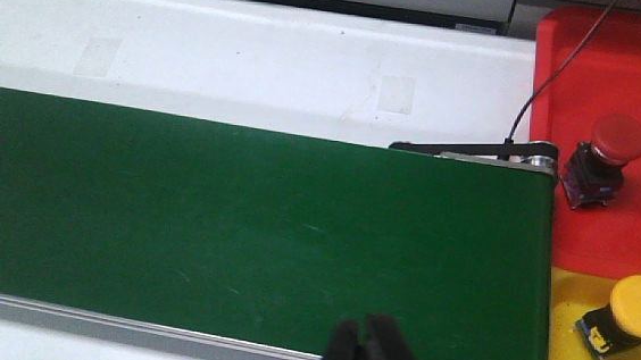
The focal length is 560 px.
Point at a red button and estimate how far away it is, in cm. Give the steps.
Position in the image: (619, 140)
Edges: (608, 115), (628, 160)
Size in the image = sqrt((628 - 608)^2 + (160 - 115)^2) = 49 px
Physical size: about 3.5 cm
Distance = focal length * physical size / size in the image = 560 * 3.5 / 49 = 40.0 cm
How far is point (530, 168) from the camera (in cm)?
37.6
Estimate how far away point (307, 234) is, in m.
0.355
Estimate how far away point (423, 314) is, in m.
0.330
